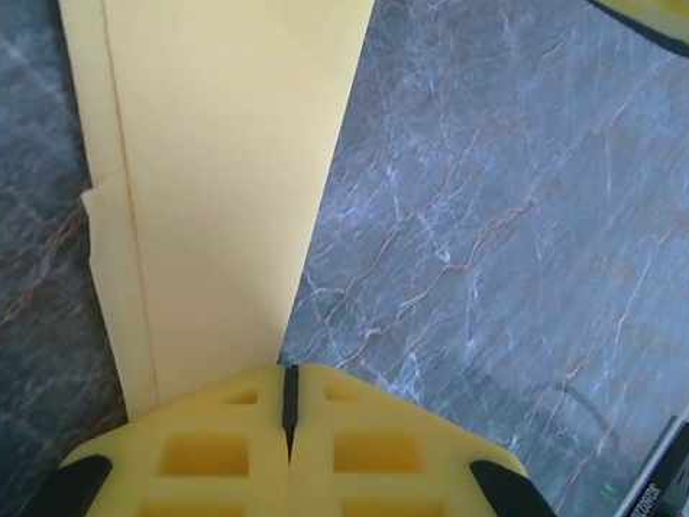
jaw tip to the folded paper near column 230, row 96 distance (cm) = 5.1
